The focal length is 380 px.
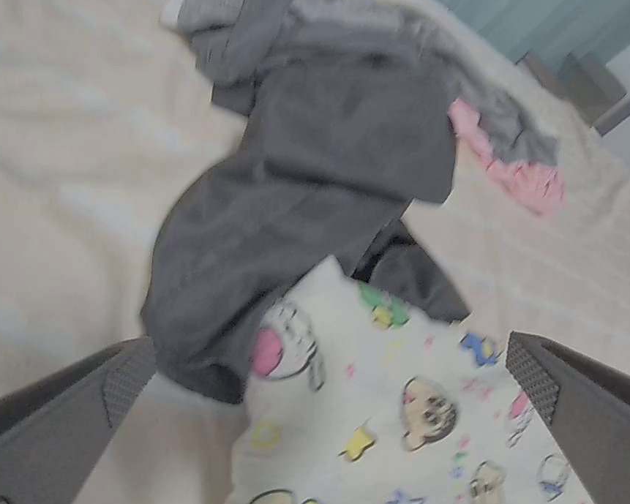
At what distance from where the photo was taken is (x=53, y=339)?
6.17 inches

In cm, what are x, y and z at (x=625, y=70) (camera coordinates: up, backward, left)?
(77.2, -131.8, -148.3)

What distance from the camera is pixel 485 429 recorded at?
0.228 metres

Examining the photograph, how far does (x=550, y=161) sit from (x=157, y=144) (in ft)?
1.737

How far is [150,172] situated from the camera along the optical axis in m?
0.220

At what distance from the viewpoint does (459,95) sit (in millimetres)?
457

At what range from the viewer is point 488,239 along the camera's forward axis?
0.418 meters

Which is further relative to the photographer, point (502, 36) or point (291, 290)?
point (502, 36)

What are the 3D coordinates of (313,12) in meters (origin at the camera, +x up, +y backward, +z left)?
(0.194, -0.269, 0.002)

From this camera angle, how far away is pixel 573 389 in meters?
0.070

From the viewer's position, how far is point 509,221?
0.475m

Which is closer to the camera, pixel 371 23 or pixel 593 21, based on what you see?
pixel 371 23

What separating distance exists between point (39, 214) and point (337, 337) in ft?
0.534

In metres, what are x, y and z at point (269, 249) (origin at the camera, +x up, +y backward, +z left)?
(0.001, -0.188, 0.022)

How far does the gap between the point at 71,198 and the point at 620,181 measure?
1293mm

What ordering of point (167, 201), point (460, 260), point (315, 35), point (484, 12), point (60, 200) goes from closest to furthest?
point (60, 200), point (167, 201), point (315, 35), point (460, 260), point (484, 12)

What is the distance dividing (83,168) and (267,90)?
0.120 metres

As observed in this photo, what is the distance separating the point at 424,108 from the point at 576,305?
429 mm

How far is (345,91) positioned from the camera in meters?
0.218

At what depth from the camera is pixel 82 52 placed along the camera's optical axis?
222 millimetres

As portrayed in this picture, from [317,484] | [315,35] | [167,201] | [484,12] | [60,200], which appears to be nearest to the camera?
[317,484]

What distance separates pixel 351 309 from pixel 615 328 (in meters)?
0.591

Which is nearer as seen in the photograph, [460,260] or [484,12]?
[460,260]
